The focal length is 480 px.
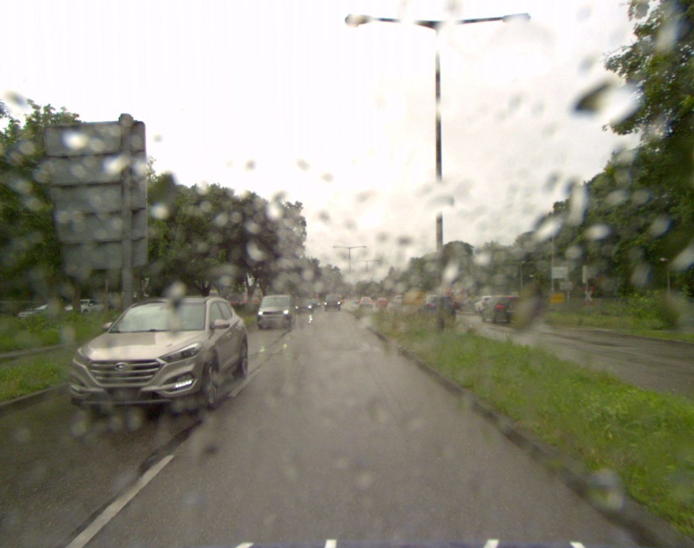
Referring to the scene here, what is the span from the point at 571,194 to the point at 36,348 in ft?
221

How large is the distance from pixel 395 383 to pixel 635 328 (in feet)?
59.3

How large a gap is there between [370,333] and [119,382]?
14980 millimetres

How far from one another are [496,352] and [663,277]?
4358 cm

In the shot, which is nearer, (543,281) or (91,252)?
(91,252)

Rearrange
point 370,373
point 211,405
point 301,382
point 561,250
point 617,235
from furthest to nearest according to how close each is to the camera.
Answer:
point 561,250 → point 617,235 → point 370,373 → point 301,382 → point 211,405

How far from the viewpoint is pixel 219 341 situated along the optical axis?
7.56 metres

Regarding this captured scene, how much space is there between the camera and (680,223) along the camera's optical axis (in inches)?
1750

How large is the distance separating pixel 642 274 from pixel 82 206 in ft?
169

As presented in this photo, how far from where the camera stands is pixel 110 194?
14.0 meters

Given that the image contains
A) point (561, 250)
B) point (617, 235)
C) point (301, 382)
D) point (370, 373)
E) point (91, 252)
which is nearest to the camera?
point (301, 382)

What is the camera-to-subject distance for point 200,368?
6346 millimetres

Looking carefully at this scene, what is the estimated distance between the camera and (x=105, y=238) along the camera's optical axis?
46.1ft

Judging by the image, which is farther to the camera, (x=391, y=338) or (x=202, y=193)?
(x=202, y=193)

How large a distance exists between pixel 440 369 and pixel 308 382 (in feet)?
8.37

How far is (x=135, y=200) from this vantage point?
13.9 meters

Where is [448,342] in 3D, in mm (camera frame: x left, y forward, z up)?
(-2646, 12726, -1836)

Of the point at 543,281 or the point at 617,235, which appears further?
the point at 543,281

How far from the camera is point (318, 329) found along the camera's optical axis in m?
24.4

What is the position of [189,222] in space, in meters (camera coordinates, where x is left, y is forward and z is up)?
(10.81, 32.30, 3.43)

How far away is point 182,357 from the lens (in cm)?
620

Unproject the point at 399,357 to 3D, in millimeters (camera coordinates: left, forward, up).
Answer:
(-1308, 12129, -2154)

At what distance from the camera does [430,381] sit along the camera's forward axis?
8.52 meters
